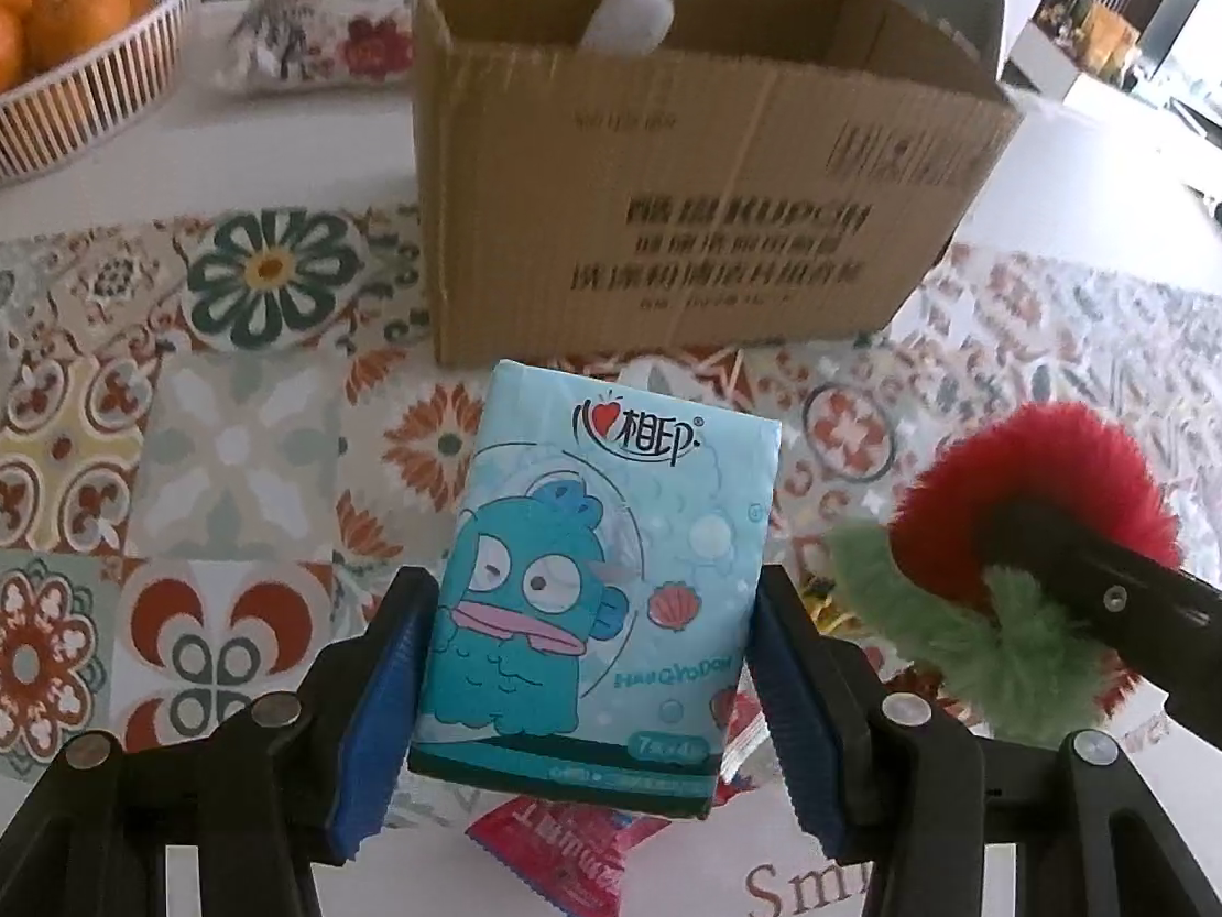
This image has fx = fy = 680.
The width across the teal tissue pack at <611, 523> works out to 5.0 cm.
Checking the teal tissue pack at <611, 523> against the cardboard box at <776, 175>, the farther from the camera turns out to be the cardboard box.
